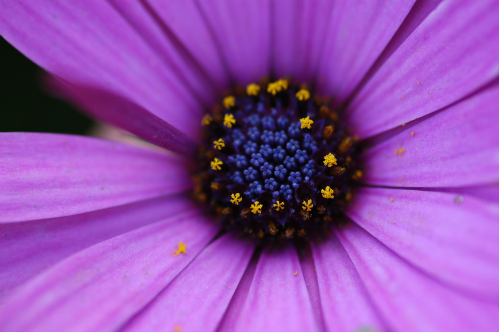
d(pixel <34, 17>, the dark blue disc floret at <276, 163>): 2.1 cm
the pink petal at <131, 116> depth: 4.6 cm
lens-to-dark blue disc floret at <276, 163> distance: 5.5 cm
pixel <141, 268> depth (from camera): 4.9 cm
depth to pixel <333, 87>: 5.7 cm
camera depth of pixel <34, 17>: 5.0 cm
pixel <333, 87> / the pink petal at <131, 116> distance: 1.9 cm
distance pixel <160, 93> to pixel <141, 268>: 1.5 cm
